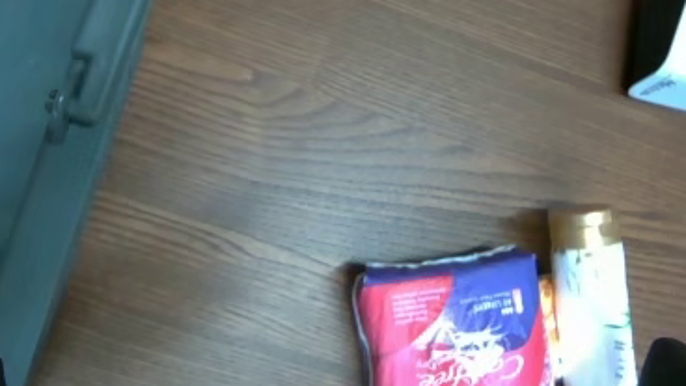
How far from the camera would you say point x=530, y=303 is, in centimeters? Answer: 44.3 centimeters
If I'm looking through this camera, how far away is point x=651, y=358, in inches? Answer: 3.7 inches
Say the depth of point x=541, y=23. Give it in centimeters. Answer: 52.7 centimeters
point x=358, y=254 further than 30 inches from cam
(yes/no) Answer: no
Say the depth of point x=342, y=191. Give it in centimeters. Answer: 47.6 centimeters
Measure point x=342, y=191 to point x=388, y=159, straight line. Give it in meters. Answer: 0.046 meters
